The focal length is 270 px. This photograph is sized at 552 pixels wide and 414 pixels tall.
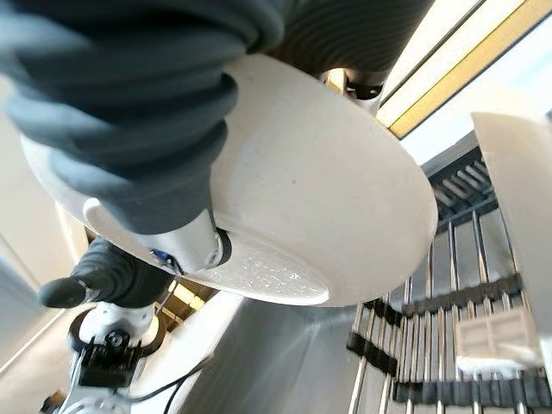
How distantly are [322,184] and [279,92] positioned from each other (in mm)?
28

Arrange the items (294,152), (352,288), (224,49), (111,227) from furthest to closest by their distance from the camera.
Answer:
(111,227) > (352,288) > (294,152) > (224,49)

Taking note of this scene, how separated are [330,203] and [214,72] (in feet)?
0.163

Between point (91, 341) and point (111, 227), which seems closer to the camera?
point (111, 227)

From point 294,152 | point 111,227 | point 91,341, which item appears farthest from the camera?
point 91,341

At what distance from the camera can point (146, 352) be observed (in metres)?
0.335

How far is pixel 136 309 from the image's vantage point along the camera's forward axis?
0.314m

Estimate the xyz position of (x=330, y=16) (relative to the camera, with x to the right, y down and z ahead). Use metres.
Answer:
(0.016, -0.048, 0.065)

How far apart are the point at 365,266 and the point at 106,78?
93 mm

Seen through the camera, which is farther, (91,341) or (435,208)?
(91,341)

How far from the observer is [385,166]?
80 mm

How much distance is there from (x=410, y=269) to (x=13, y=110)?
12.7 centimetres

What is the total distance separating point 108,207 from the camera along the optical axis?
0.220 feet

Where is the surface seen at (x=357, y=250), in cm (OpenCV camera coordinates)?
(3.3, 1.1, 9.4)

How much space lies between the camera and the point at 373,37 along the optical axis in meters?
0.073

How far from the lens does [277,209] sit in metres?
0.084

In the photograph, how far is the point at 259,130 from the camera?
74 millimetres

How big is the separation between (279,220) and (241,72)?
42mm

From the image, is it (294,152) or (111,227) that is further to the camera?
(111,227)

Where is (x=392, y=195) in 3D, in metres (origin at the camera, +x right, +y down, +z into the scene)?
(0.040, -0.008, 0.085)

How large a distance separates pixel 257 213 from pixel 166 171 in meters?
0.033

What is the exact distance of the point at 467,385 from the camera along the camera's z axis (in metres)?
0.238

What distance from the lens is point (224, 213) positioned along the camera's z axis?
0.085 meters
